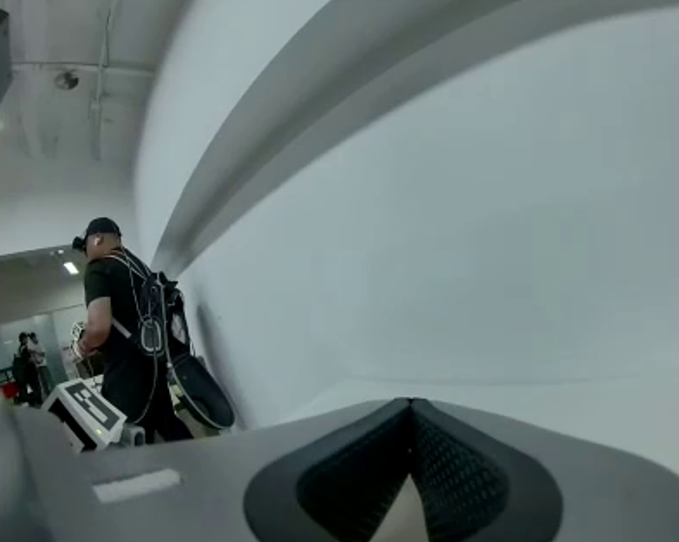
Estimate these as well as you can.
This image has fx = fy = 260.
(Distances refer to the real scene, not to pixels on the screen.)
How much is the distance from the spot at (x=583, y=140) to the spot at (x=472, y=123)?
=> Somewhere around 17.9 cm.
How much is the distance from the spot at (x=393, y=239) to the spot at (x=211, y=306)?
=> Somewhere around 123.6 cm.
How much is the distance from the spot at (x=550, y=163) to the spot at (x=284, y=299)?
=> Somewhere around 77.0 cm.
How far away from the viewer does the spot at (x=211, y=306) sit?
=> Looks like 141.7 cm.
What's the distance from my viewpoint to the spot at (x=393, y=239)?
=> About 50.7 cm from the camera.
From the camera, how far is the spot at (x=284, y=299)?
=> The camera is 83.6 cm from the spot at (x=284, y=299).
